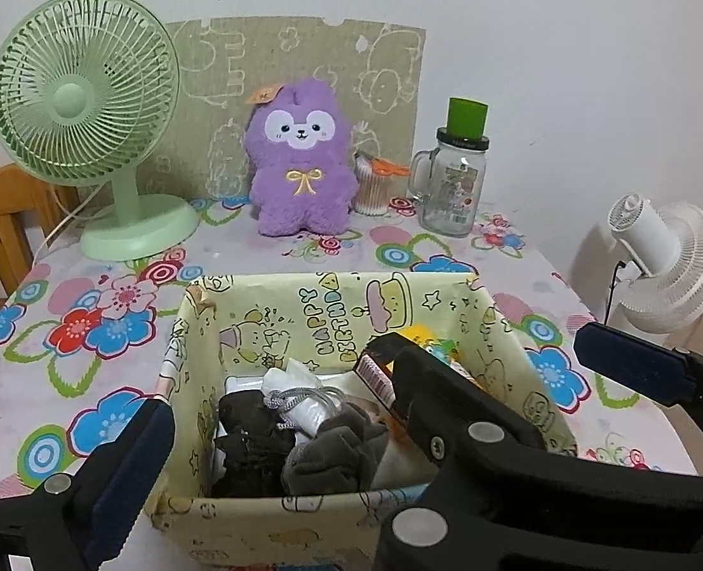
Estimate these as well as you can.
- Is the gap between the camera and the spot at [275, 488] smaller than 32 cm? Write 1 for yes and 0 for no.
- 1
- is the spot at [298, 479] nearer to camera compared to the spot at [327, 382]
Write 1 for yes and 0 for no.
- 1
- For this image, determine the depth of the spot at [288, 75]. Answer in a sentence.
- The depth is 50.4 cm.
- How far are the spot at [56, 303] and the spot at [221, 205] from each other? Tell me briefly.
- Straight line: 28.9 cm.
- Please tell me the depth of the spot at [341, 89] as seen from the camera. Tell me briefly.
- Depth: 53.0 cm.
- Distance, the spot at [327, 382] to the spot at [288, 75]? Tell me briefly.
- Looks like 44.5 cm.
